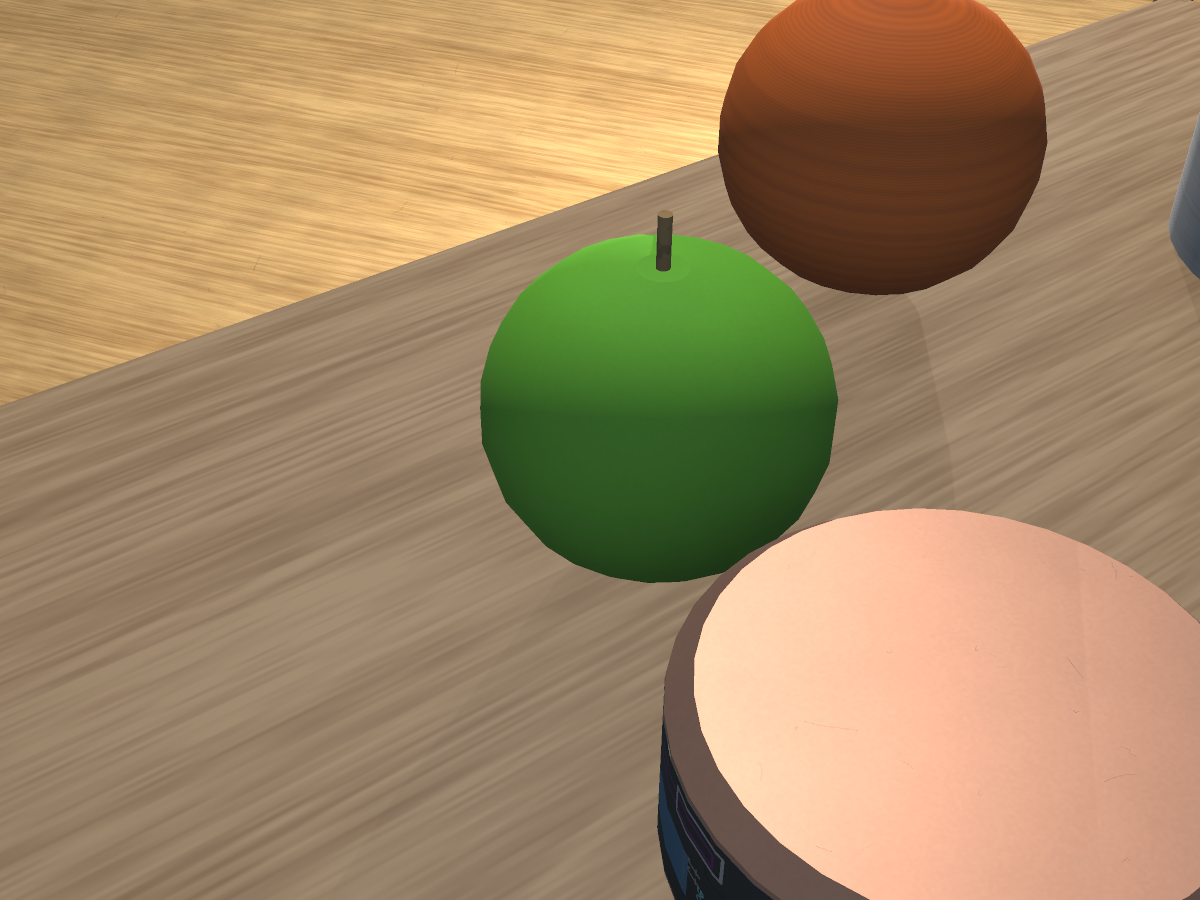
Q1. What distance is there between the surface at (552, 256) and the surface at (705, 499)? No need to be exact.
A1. roughly 138mm

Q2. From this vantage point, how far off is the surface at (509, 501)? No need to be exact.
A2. roughly 256mm

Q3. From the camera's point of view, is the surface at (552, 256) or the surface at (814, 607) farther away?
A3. the surface at (552, 256)

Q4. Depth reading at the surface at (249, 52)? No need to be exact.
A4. roughly 1269mm

